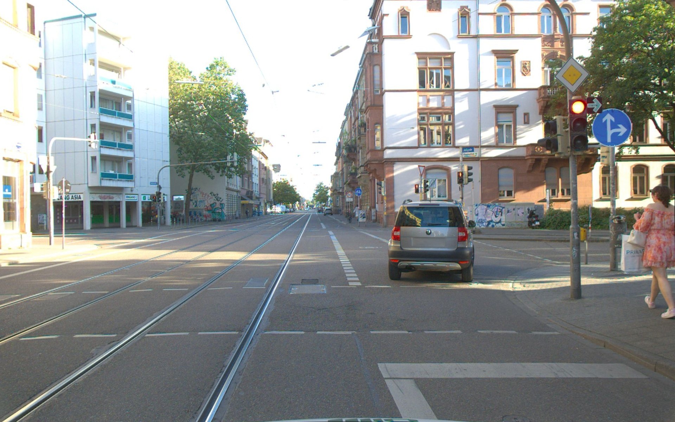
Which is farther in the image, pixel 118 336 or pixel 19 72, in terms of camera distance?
pixel 19 72

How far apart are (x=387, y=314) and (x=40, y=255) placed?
16300 mm

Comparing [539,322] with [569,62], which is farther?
[569,62]

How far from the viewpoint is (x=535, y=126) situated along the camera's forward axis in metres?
42.4

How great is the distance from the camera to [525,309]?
885 cm

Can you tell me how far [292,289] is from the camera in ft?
35.8

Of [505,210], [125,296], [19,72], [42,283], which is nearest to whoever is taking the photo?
[125,296]

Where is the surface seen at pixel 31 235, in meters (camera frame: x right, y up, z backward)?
(-13.20, -1.12, -24.04)

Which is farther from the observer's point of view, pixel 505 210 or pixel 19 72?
pixel 505 210

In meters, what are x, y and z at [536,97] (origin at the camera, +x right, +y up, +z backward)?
(14.45, 7.85, -42.40)

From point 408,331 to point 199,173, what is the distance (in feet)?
239

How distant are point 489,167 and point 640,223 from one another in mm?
35551

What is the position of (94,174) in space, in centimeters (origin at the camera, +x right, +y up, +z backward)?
(-2225, 279, -5076)

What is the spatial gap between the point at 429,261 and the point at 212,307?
455cm

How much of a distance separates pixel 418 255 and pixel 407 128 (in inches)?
1247

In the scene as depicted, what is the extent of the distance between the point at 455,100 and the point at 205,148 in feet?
113

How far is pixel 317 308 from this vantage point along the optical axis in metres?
8.77

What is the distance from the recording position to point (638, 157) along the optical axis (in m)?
43.0

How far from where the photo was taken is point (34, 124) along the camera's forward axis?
80.5ft

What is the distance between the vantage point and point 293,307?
8826 millimetres

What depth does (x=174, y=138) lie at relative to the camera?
7447 cm

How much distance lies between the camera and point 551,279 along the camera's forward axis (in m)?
11.9

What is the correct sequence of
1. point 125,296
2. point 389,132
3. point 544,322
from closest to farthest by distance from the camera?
point 544,322, point 125,296, point 389,132
